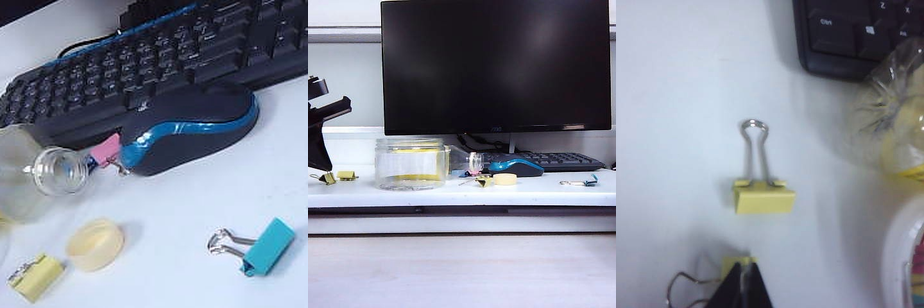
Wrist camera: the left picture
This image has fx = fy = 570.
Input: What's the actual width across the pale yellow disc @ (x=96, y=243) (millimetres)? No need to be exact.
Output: approx. 34 mm
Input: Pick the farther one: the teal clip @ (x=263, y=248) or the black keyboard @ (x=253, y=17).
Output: the black keyboard
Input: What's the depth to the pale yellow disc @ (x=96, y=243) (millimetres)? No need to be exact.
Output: approx. 318 mm
